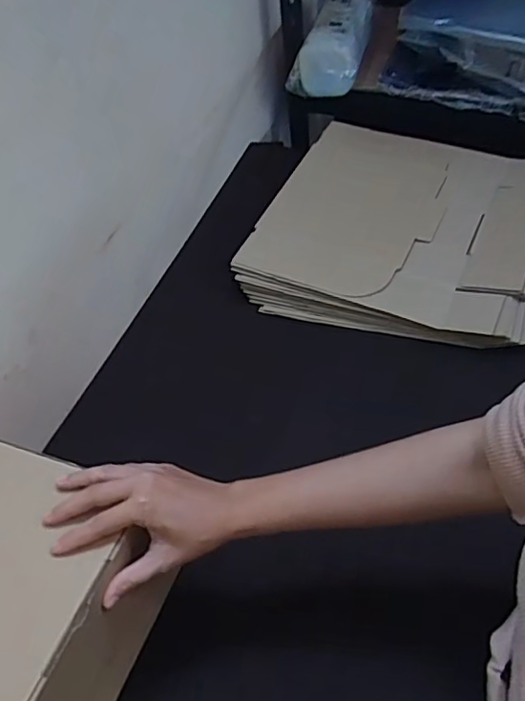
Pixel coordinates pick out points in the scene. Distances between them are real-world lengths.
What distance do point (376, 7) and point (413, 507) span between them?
94.7cm

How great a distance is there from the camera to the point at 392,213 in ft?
2.689

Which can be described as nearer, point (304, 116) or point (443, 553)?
point (443, 553)

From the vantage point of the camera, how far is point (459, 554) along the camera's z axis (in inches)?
21.09

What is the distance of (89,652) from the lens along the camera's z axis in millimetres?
497

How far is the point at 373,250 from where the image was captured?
0.784 metres

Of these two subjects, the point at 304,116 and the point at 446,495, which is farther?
the point at 304,116

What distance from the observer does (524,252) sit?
758 millimetres

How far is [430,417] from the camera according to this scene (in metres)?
0.695

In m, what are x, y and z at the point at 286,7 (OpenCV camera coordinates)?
(0.039, -0.541, 0.966)

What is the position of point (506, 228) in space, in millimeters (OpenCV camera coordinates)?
(319, -159, 784)

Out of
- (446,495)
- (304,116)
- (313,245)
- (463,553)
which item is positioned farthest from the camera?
(304,116)

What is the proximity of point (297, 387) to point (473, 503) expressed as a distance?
307mm

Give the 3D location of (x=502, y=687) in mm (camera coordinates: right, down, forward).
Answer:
(166, 232, 401)

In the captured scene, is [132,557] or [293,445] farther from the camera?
[293,445]

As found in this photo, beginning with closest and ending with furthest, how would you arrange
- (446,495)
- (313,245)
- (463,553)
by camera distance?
(446,495), (463,553), (313,245)

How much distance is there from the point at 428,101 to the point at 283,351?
1.675ft

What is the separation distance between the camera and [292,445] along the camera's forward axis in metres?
0.716

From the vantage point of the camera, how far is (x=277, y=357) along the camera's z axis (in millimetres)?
695

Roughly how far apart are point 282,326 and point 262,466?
0.179 m

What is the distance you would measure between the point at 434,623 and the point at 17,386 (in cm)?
46.8

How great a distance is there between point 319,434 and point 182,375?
0.177 m

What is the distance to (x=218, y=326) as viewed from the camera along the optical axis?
2.435 feet
